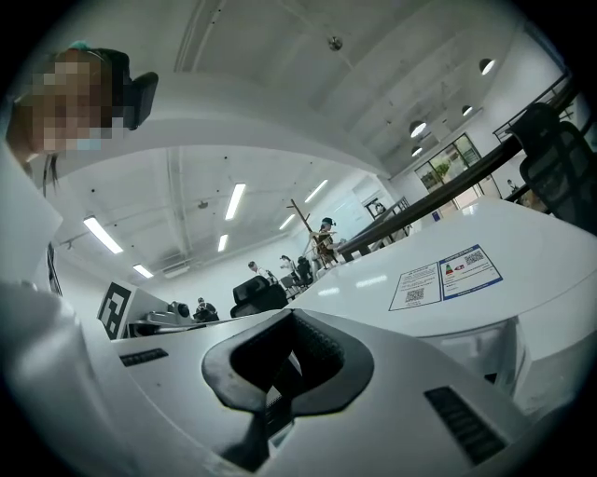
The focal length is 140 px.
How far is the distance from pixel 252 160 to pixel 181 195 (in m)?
1.77

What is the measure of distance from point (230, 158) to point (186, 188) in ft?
3.86

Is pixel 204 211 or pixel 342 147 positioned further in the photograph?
pixel 204 211

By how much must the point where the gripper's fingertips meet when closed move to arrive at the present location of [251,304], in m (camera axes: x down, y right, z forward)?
(0.512, -0.385, 1.005)

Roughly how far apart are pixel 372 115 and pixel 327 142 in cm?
241.5

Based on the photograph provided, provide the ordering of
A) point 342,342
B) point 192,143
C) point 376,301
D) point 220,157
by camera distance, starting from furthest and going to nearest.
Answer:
point 220,157 > point 192,143 > point 376,301 > point 342,342

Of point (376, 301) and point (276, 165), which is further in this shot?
point (276, 165)

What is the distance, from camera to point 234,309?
106.7 centimetres

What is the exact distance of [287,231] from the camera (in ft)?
19.10

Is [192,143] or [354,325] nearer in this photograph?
[354,325]

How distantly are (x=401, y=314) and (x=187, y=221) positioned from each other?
4.38 m

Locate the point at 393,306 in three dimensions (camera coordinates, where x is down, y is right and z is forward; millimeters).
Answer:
(64, 91, 111)

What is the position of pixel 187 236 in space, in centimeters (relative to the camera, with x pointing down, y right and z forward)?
(-6.2, -326.9, 356.6)

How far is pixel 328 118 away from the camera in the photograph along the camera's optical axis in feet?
8.18

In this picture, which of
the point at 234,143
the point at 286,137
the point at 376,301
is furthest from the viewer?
the point at 286,137

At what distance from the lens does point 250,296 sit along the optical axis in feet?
3.70

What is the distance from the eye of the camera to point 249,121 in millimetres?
924

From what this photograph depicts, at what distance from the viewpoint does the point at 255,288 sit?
118.8 centimetres

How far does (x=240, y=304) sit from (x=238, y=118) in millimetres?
1518

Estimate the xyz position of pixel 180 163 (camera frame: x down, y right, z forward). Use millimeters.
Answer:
(-1347, -2097, 1927)

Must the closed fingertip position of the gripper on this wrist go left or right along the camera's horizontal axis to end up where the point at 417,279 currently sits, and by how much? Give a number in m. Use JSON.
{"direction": "right", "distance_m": 0.133}

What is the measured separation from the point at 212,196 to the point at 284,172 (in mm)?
2095

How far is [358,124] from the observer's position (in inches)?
111.51

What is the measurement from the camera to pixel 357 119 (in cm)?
270.0

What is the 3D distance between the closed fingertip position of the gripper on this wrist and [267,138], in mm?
1451

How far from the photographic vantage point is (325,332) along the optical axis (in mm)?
72

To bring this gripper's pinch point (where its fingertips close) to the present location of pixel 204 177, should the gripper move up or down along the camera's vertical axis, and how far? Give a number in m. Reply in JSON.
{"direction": "up", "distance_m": 1.377}
